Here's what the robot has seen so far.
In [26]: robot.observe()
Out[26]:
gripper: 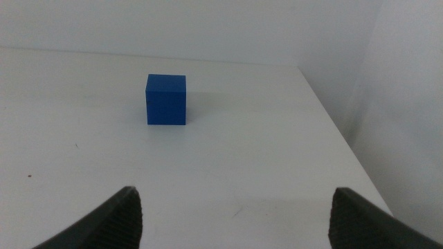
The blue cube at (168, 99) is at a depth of 16.1 inches.
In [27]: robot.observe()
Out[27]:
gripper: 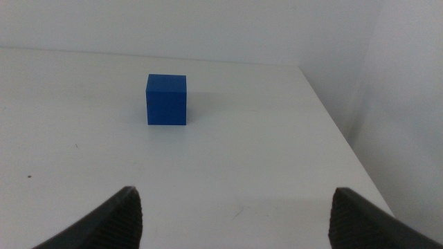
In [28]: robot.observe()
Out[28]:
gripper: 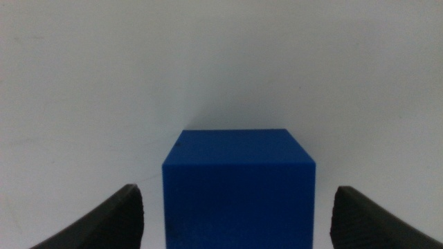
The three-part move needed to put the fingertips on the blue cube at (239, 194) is 0.0 inches to the right, 0.5 inches up and 0.3 inches back.
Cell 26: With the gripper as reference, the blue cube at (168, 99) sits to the left.
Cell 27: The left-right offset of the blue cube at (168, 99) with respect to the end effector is 3.0 inches to the left.
